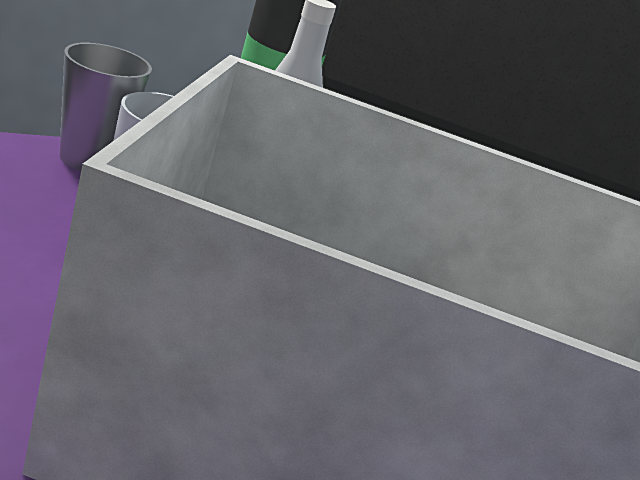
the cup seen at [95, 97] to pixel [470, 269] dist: 0.417 m
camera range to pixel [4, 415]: 0.645 m
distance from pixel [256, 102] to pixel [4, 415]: 0.292 m
